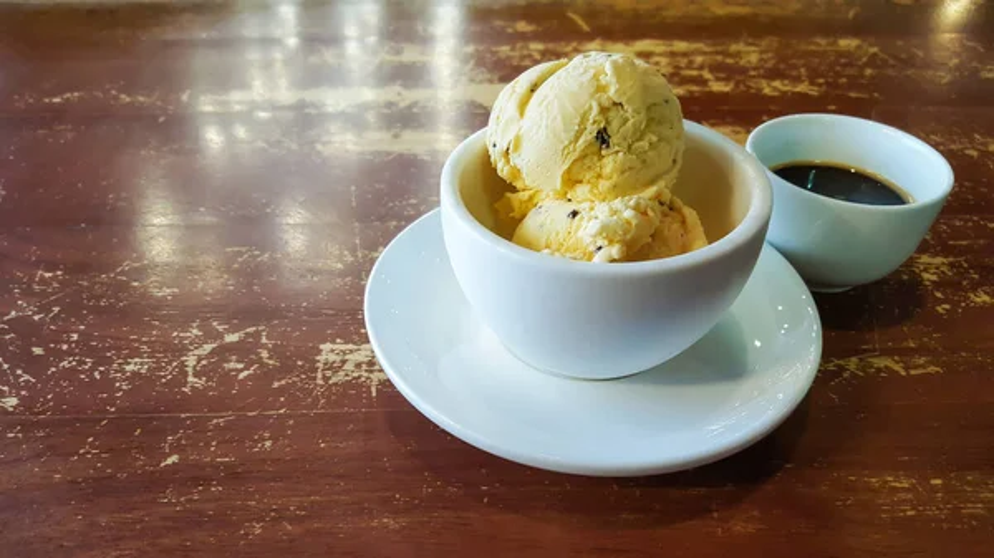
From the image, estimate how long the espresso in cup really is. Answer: 2.2in end to end.
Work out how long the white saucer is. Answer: I'd guess 5.3in.
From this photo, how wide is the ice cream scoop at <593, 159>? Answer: Roughly 2.6in.
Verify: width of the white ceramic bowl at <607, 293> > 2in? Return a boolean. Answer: True
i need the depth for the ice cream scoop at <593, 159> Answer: The camera is 15.1in from the ice cream scoop at <593, 159>.
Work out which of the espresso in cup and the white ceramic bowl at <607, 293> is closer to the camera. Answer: Looks like the white ceramic bowl.
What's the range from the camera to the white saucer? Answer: Roughly 14.5in.
